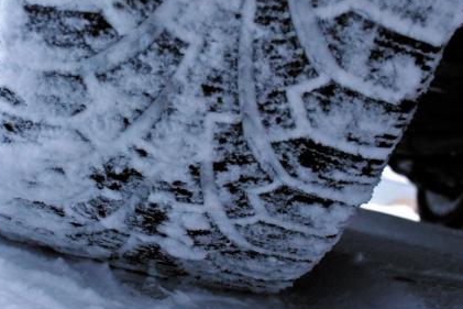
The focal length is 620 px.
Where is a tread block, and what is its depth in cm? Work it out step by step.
Pixel: (379, 54)
Opposite edges: (321, 28), (428, 75)
Size in pixels = √((428 - 321)² + (75 - 28)²) = 117 px
Actual size ≈ 5.5 cm
Depth = focal length × actual size / size in pixels = 620 × 5.5 / 117 = 29.1 cm
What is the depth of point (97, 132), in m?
0.329
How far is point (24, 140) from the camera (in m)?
0.343
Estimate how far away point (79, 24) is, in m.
0.300
